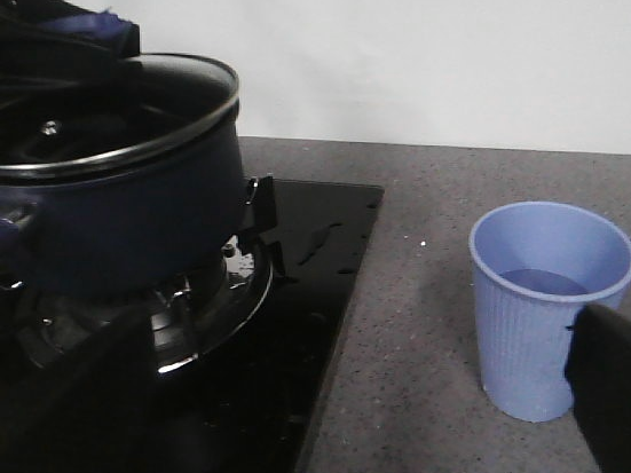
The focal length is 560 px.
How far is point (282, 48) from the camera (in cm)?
59.9
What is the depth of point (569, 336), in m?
0.27
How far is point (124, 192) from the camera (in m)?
0.30
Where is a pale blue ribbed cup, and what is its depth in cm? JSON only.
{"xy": [547, 258], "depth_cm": 33.8}
